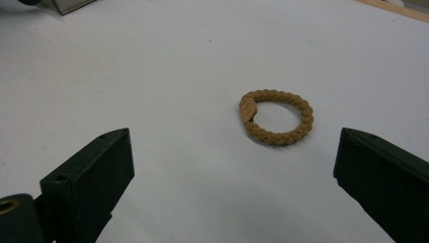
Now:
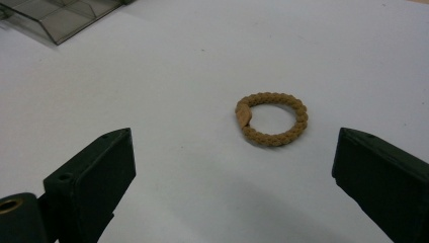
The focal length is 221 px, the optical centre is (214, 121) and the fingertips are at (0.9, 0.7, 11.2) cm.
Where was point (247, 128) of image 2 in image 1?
[250, 123]
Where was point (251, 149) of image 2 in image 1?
[253, 146]
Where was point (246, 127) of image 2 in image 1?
[249, 122]
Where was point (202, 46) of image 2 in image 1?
[210, 37]
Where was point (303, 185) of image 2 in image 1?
[303, 188]
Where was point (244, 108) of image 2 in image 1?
[249, 102]
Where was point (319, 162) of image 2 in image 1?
[321, 166]
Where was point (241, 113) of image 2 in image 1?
[246, 107]
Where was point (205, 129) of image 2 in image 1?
[207, 120]
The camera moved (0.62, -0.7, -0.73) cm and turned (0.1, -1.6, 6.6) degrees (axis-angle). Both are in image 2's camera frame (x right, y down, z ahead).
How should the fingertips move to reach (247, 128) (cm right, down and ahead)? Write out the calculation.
Same point in image 1: (250, 123)
Lens distortion: small
With the camera's turn undone = (250, 123) rotated by (-0.1, 1.6, -6.6) degrees = (256, 119)
Shift in x = 256 − 247 = 9 px, too small to triangulate
Depth by eye ≈ 17.0 cm
Right of the camera = (x − centre x) × depth / focal length = (247 − 214) × 17.0 / 221 = 2.5 cm
Down from the camera = (y − centre y) × depth / focal length = (128 − 121) × 17.0 / 221 = 0.5 cm
Offset = (right, down, depth) − fingertips = (2.5, 0.5, 17.0) − (0.9, 0.7, 11.2) = (1.6, -0.2, 5.8) cm
Between the fingers? no
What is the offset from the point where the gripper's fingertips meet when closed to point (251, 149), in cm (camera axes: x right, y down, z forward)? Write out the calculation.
Same point in image 1: (253, 146)
Lens distortion: small
With the camera's turn undone = (253, 146) rotated by (-0.1, 1.6, -6.6) degrees = (262, 141)
Shift in x = 262 − 251 = 11 px
Pixels from centre = 262 − 214 = 48 px
Depth = (focal length × move right − pixels from centre × move ahead) / shift = (221 × 0.62 − 48 × (-0.73)) / 11 = (137.02 − (-35.04)) / 11 = 172.06 / 11 = 15.6 cm
Right of the camera = (x − centre x) × depth / focal length = (251 − 214) × 15.6 / 221 = 2.6 cm
Down from the camera = (y − centre y) × depth / focal length = (149 − 121) × 15.6 / 221 = 2.0 cm
Offset = (right, down, depth) − fingertips = (2.6, 2.0, 15.6) − (0.9, 0.7, 11.2) = (1.7, 1.3, 4.4) cm
Between the fingers? no
